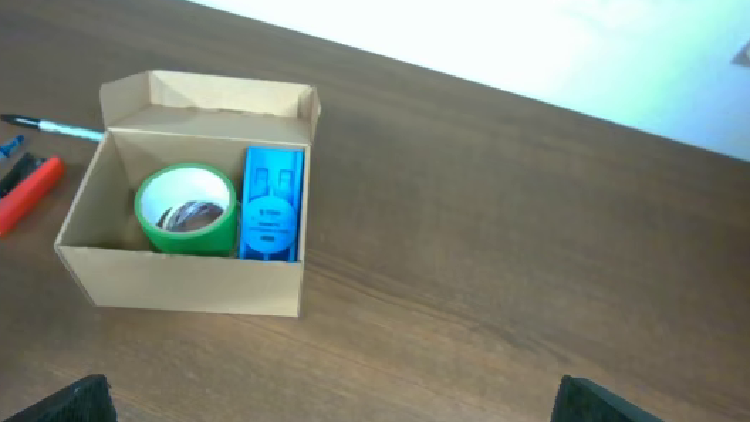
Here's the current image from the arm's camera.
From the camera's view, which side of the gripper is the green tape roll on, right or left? left
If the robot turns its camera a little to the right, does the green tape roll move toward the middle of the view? no
